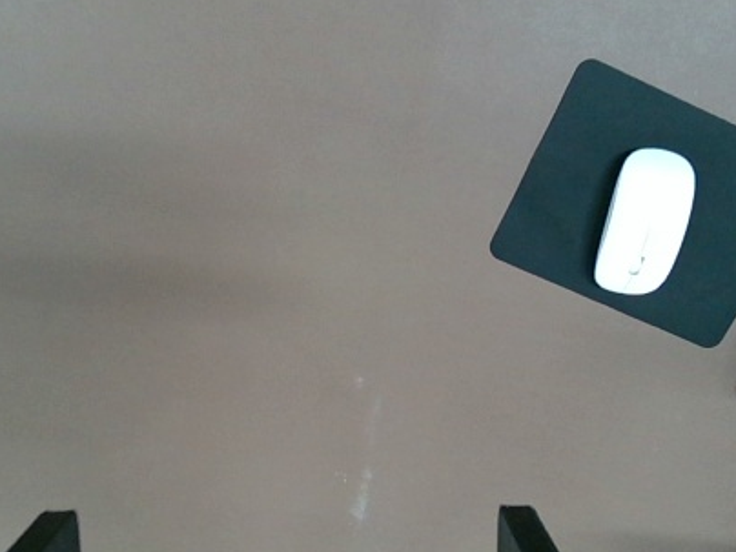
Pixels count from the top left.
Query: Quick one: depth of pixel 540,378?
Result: Approx. 587 mm.
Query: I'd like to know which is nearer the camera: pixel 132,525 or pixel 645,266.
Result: Pixel 645,266.
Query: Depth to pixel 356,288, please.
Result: Approx. 559 mm.
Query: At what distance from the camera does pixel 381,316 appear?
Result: Approx. 567 mm.
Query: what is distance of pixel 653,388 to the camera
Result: Approx. 593 mm.
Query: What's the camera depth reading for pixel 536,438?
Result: Approx. 604 mm.
